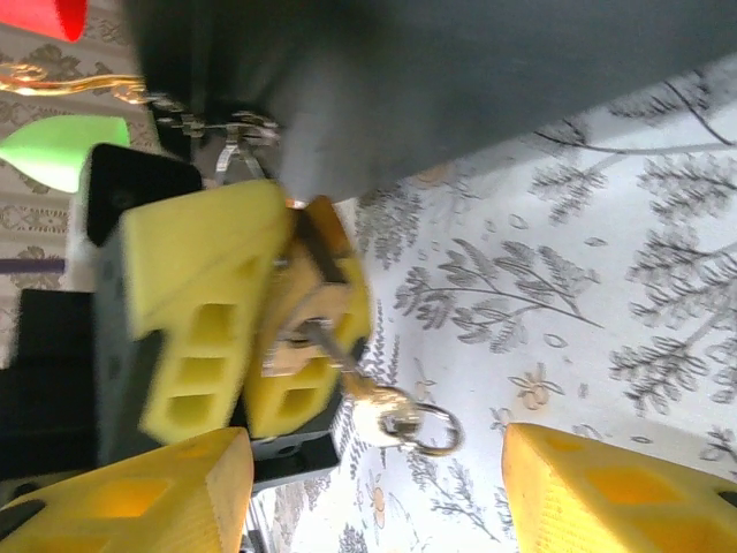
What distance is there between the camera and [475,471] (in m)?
0.14

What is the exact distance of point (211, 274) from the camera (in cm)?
8.9

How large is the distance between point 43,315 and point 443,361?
0.13 metres

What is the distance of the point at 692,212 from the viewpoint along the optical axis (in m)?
0.09

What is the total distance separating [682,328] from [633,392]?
17 millimetres

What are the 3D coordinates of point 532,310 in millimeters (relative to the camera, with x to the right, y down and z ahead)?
(45, 10, 125)

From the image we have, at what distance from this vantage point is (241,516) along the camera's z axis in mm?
88

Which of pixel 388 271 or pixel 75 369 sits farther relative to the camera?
pixel 388 271

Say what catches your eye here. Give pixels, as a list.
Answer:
- key [366,401]

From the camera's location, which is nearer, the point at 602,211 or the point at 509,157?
the point at 602,211

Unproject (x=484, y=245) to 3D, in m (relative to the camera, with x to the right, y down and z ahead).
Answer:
(0.037, -0.010, 0.148)

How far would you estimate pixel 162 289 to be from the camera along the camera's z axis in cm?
8.8

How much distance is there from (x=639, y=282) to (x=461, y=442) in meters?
0.08

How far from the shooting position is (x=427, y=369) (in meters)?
0.18

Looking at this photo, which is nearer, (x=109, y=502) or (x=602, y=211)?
(x=109, y=502)

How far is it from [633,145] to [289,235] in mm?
79

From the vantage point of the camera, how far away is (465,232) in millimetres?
159

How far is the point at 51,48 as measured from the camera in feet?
2.05
